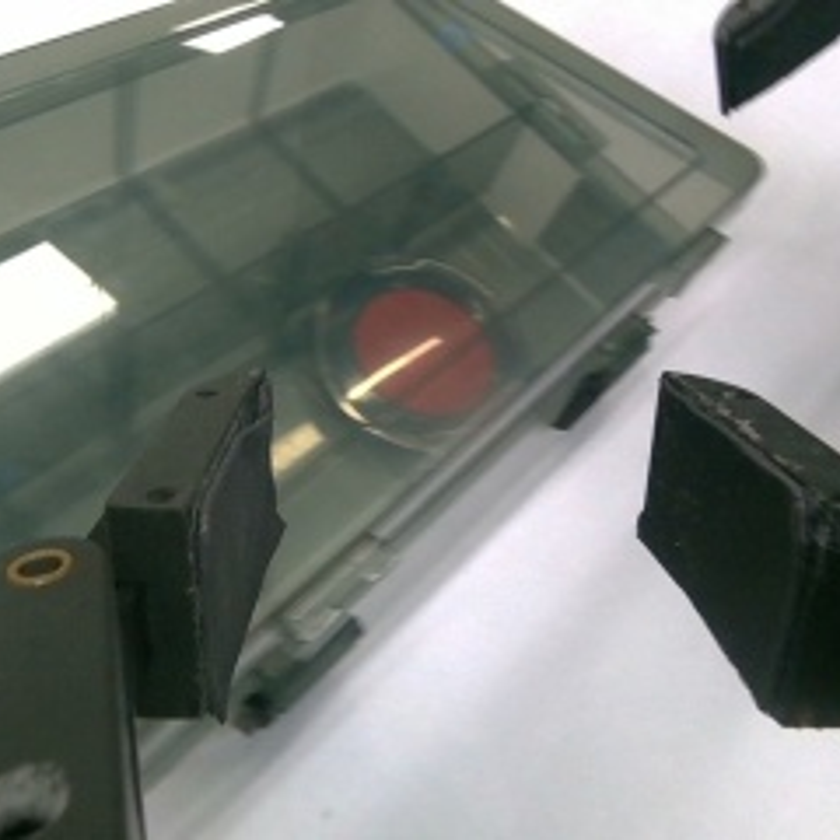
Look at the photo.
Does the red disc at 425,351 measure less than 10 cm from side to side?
yep
